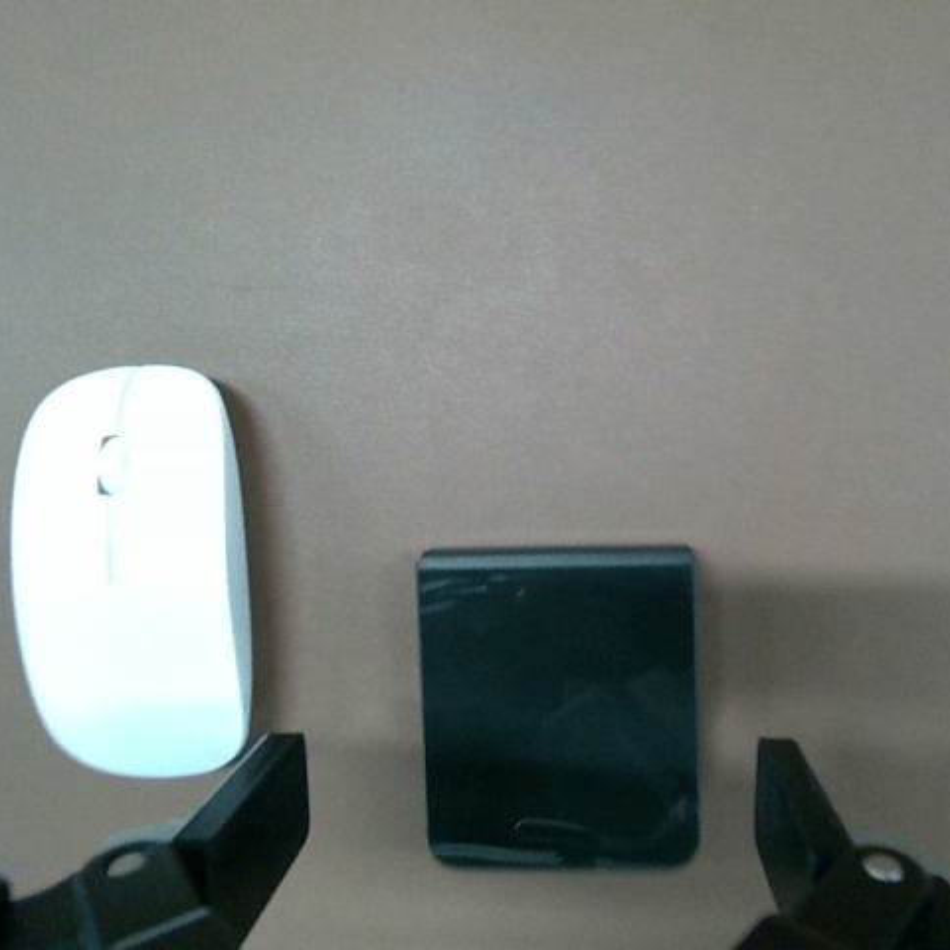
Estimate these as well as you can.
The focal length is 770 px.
The phone less wide than 5 inches?
yes
